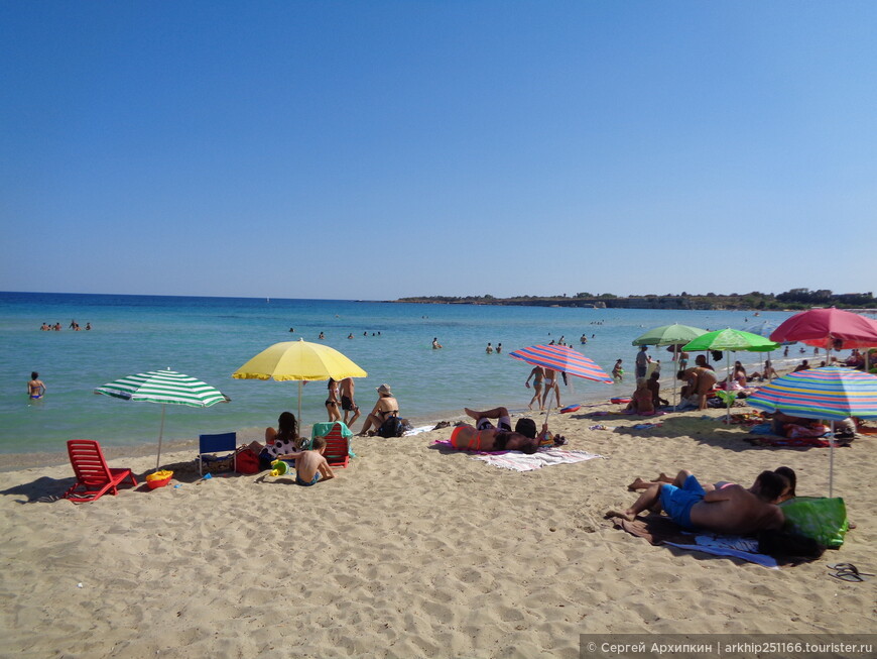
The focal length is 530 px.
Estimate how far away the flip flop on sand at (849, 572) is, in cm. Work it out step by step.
Endpoints: (827, 566), (876, 575)
Real size ≈ 38.8 cm
Apparent size = √((876 − 827)² + (575 − 566)²) = 50 px
Distance = focal length × real size ÷ apparent size = 530 × 38.8 ÷ 50 = 411.3 cm
